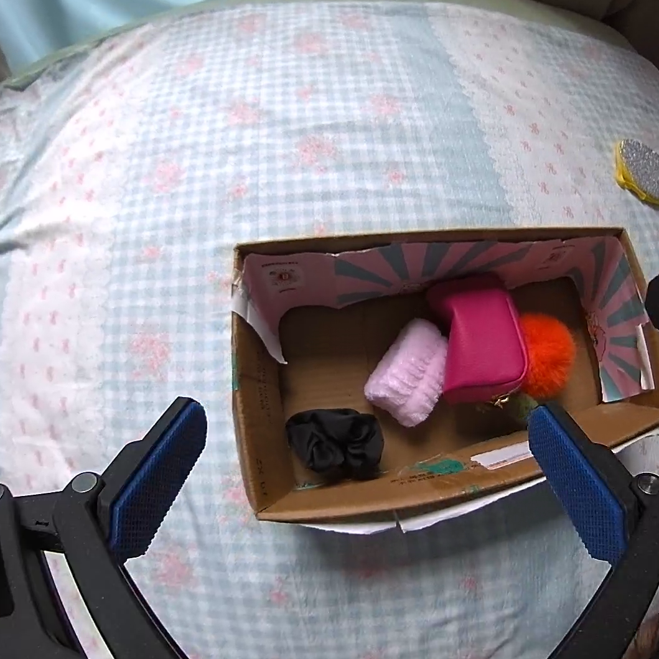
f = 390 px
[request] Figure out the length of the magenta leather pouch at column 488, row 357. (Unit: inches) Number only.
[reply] 3.9
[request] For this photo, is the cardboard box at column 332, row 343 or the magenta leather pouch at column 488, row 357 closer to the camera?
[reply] magenta leather pouch
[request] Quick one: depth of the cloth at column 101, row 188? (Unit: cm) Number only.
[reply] 36.3
